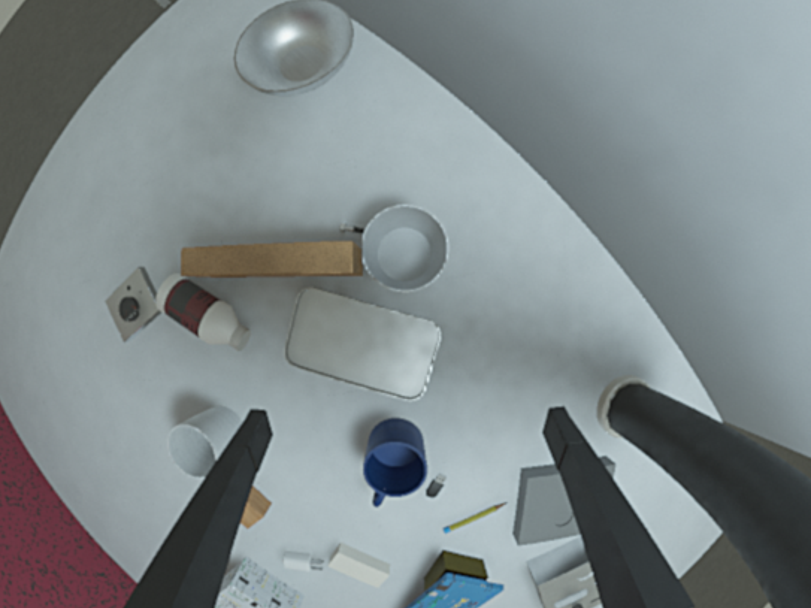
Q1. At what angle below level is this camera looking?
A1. 87 deg

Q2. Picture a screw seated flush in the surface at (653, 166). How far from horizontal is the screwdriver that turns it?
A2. 0 deg

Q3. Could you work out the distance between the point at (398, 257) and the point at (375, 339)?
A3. 10.3 cm

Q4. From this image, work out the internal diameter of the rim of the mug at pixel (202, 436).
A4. 6.7 cm

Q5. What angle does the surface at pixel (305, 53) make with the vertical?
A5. 89 deg

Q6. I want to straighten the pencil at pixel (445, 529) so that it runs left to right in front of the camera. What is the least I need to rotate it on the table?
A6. 27 deg

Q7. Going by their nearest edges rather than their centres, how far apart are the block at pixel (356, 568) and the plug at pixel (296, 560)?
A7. 1.0 cm

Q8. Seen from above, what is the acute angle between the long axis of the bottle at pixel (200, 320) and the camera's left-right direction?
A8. 28 deg

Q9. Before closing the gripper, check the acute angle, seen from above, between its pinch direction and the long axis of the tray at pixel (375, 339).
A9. 16 deg

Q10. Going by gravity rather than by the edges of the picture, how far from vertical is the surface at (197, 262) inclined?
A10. 90 deg

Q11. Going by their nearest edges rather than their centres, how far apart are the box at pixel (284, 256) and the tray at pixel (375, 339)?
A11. 1.4 cm

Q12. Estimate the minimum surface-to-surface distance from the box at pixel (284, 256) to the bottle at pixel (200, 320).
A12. 1.8 cm

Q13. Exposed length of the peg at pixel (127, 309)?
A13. 0.9 cm

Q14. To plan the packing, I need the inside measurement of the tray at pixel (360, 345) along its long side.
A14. 17.6 cm

